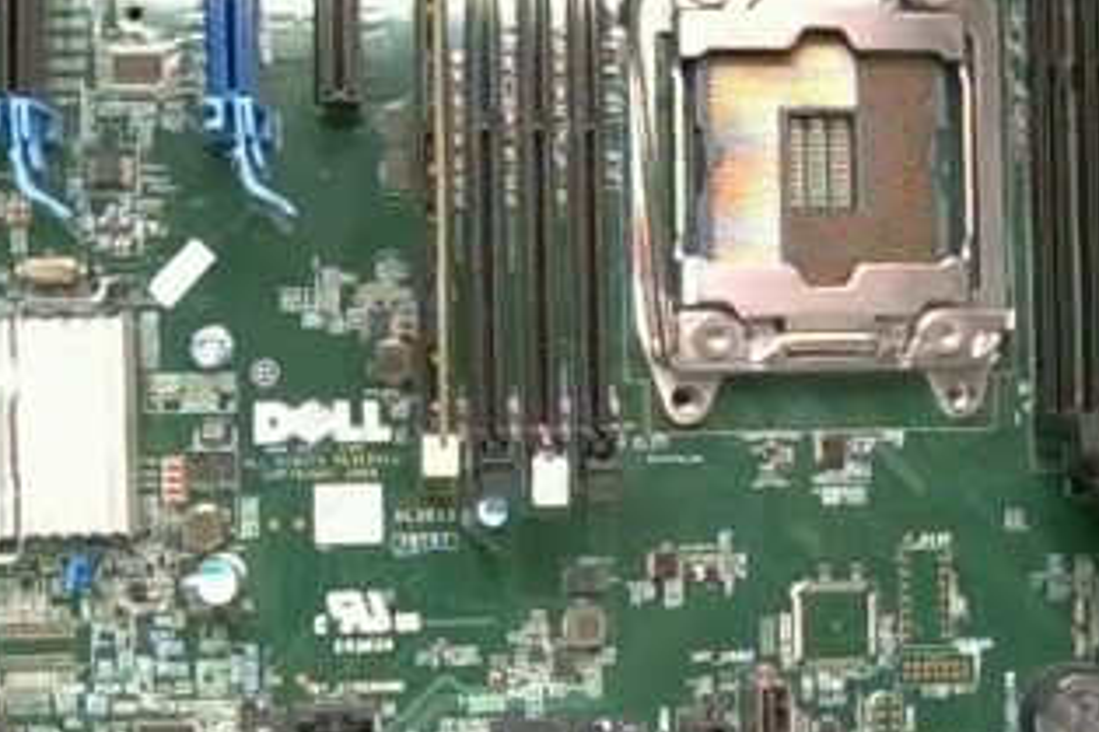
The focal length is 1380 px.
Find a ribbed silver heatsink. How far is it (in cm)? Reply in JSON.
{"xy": [15, 429], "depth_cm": 25.7}
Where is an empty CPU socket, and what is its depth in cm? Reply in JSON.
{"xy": [827, 162], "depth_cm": 27.7}
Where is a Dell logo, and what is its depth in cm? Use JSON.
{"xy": [323, 418], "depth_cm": 27.0}
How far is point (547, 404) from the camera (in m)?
0.267
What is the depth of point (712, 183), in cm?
27.4
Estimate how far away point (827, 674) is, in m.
0.276
